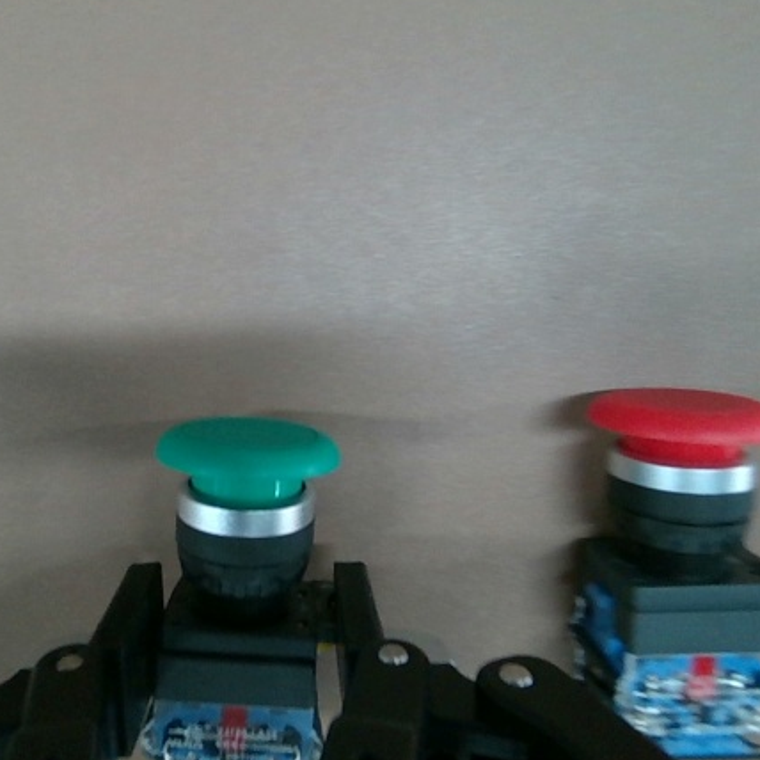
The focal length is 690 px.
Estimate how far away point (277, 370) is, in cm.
16.9
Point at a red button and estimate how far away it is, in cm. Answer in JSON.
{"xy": [680, 427], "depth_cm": 14.1}
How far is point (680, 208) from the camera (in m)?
0.166
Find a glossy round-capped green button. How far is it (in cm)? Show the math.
Pixel: (249, 462)
Opposite edges: (164, 463), (338, 463)
Apparent size = 338 - 164 = 174 px
Real size ≈ 3.5 cm
Distance = focal length × real size / apparent size = 690 × 3.5 / 174 = 13.9 cm
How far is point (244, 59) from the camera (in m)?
0.165
